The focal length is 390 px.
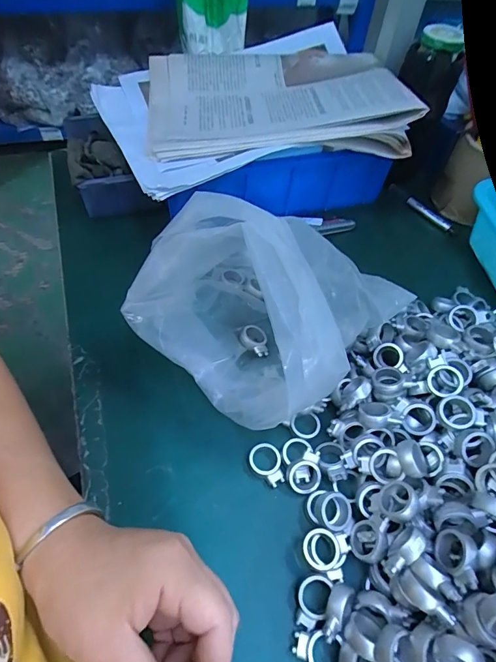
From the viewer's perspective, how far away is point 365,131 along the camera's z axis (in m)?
0.392

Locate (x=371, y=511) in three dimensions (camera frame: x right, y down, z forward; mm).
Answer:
(88, 128, 277)

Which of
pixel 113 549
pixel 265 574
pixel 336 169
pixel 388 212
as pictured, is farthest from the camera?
pixel 388 212

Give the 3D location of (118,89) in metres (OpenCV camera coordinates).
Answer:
(-0.158, -0.295, 0.480)

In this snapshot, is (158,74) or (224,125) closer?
(224,125)

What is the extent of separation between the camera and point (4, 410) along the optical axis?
0.250 m

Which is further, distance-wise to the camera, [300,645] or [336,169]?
[336,169]

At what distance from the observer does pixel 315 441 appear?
12.78 inches

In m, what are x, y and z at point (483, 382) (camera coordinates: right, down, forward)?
(0.188, 0.041, 0.313)

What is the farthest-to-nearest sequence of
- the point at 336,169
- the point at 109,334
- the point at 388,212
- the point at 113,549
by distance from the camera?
the point at 388,212 > the point at 336,169 > the point at 109,334 > the point at 113,549

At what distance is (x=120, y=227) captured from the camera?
0.490 m

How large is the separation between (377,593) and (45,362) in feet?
4.113

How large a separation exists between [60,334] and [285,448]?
1.155m

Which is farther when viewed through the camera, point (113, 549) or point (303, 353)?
point (303, 353)

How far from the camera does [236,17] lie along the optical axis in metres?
1.200

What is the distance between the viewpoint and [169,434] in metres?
0.323

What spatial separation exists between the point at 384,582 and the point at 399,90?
0.438 meters

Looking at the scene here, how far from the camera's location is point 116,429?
12.83 inches

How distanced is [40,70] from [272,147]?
2293 millimetres

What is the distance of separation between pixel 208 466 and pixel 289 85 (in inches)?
16.56

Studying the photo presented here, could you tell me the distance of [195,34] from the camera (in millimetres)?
1191

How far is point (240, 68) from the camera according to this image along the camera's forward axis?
455 millimetres

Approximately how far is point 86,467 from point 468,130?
1.737 ft
